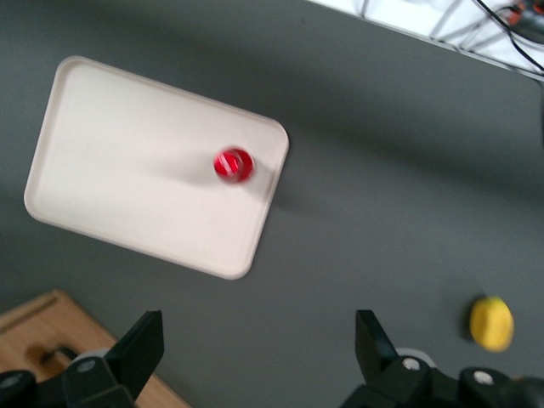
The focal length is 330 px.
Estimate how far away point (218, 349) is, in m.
0.563
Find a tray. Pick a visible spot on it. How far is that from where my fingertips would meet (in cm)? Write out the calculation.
Where the fingertips would meet: at (255, 317), depth ~ 15.5 cm
Tray: at (102, 170), depth ~ 53.1 cm
Ahead = object depth - fingertip depth = 53.1 - 15.5 = 37.6 cm
Right of the fingertips ~ -27.3 cm
Down from the fingertips ~ -10.9 cm
Distance = sqrt(ahead**2 + right**2 + down**2) = sqrt(37.6**2 + (-27.3)**2 + (-10.9)**2) = 47.7 cm
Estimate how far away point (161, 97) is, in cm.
52.6
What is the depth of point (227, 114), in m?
0.532
